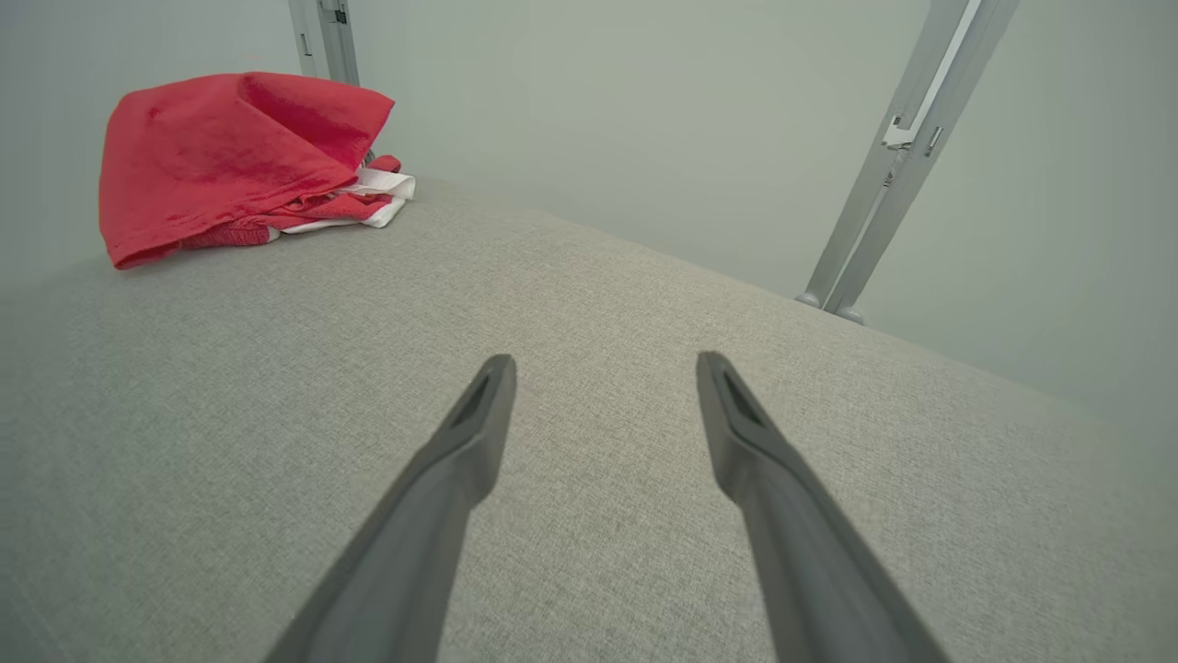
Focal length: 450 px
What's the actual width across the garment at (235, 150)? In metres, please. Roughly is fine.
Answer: 0.14
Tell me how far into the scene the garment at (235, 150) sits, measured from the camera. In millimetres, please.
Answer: 376
